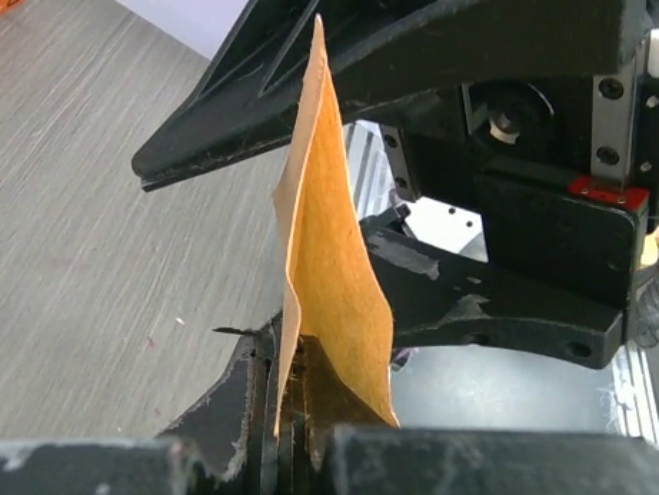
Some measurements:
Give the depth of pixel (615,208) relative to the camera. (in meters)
0.156

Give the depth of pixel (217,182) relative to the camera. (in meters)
0.606

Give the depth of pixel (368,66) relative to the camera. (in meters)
0.132

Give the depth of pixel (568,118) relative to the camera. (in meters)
0.159

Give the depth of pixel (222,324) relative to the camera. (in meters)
0.518

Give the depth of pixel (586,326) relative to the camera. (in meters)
0.175

